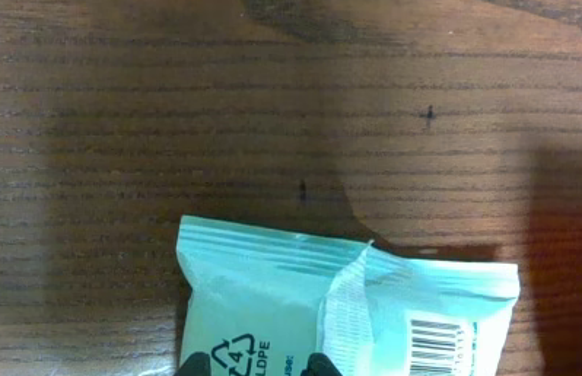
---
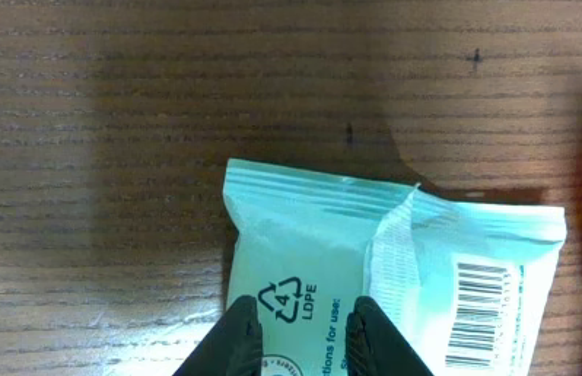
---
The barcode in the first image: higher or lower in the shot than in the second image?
Lower
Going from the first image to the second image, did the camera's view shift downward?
Yes
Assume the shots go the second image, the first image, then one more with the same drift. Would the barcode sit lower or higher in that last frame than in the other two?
Lower
